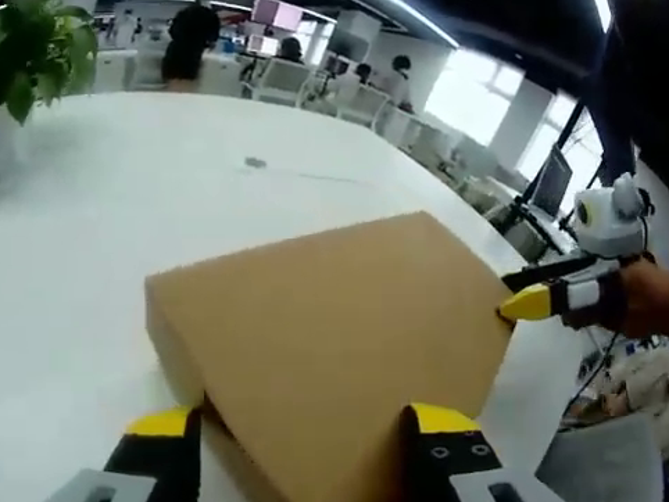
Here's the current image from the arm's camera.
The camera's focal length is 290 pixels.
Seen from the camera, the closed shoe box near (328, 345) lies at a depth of 12.0 cm.
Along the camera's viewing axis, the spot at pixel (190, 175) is 37.9 cm out.
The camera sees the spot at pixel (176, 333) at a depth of 9.6 cm.
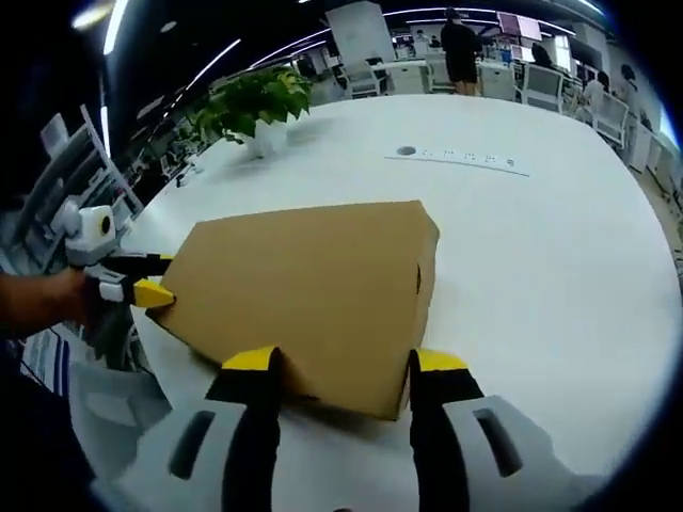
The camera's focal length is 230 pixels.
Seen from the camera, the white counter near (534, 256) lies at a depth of 19.3 cm.
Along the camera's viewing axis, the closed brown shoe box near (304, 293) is 13.8 cm out.
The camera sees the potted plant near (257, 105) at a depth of 49.4 cm.
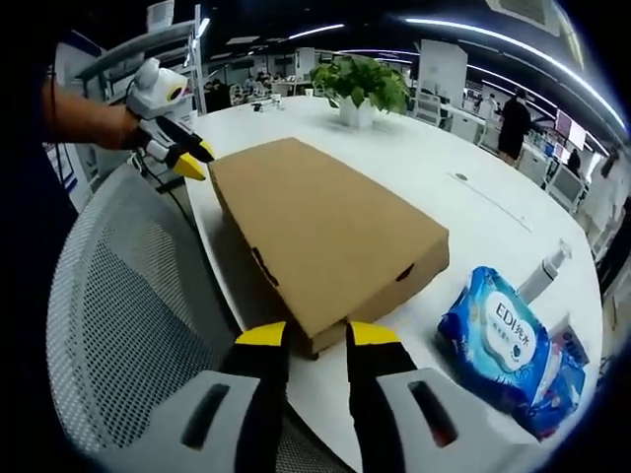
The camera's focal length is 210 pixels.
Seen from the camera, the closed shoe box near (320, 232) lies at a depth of 16.7 cm.
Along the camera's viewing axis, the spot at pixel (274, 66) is 508.6 cm out.
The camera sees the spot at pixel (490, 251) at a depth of 26.3 cm.
